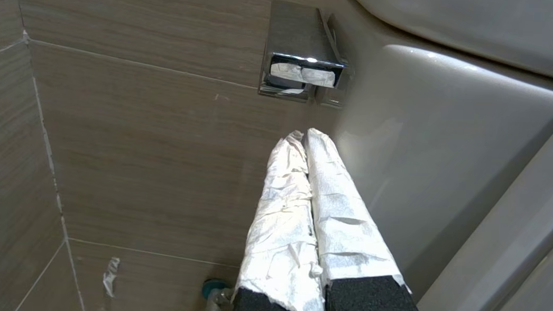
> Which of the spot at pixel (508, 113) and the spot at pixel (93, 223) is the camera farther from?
The spot at pixel (93, 223).
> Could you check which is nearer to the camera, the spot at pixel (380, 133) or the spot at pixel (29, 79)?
The spot at pixel (380, 133).
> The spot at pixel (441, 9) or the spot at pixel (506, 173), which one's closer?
The spot at pixel (441, 9).
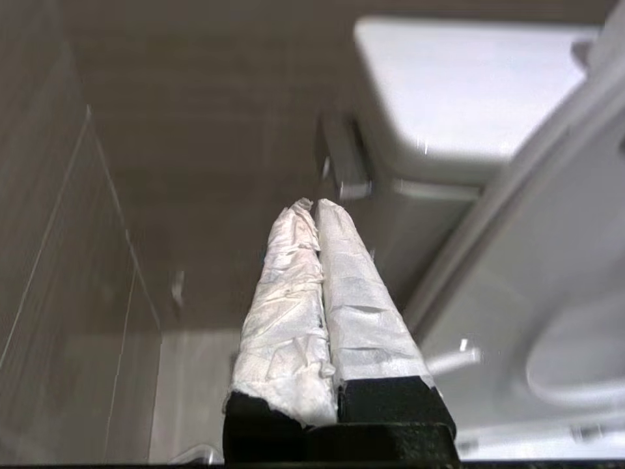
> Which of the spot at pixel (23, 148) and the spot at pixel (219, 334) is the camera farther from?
The spot at pixel (219, 334).
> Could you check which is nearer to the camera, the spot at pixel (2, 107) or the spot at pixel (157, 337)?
The spot at pixel (2, 107).
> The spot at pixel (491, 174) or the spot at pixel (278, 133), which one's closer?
The spot at pixel (491, 174).
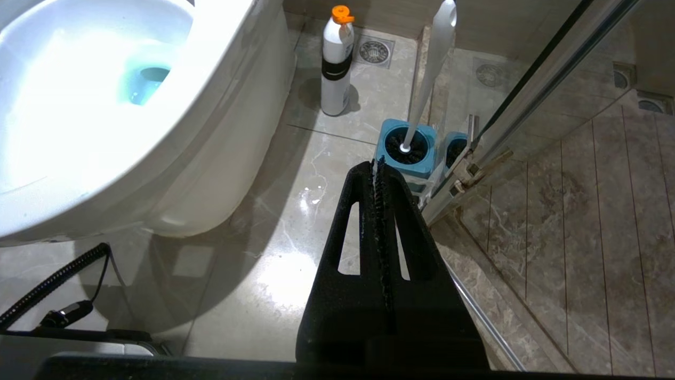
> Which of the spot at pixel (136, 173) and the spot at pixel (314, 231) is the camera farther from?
The spot at pixel (314, 231).
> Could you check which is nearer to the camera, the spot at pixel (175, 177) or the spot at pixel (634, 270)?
The spot at pixel (175, 177).
